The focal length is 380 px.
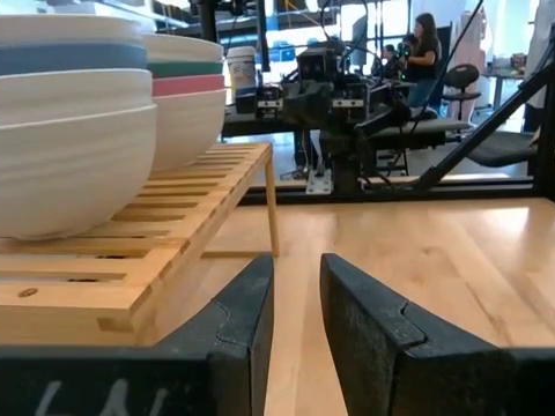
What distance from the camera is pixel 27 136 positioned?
173 millimetres

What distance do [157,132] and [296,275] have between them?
0.848ft

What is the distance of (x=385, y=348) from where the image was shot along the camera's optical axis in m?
0.063

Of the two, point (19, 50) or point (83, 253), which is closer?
point (19, 50)

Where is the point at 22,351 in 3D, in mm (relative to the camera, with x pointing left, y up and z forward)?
(25, -14, 35)

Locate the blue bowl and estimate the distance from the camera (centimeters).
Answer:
(19, 62), 16.6 centimeters

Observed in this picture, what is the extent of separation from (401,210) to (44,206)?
607 mm

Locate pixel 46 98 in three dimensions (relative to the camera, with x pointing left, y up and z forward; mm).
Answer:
(111, 53, 175)

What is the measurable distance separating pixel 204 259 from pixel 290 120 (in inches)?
9.62

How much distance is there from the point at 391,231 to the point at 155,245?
1.553 feet

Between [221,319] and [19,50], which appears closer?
[221,319]

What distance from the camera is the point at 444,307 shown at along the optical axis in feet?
1.338

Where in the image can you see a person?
(426, 46)

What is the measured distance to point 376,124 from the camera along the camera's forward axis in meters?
0.752

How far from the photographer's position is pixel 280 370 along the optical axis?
0.336 metres

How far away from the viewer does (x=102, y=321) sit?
6.14 inches

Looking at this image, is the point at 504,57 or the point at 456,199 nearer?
the point at 456,199

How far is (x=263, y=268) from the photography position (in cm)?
9.6

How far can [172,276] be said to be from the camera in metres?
0.198
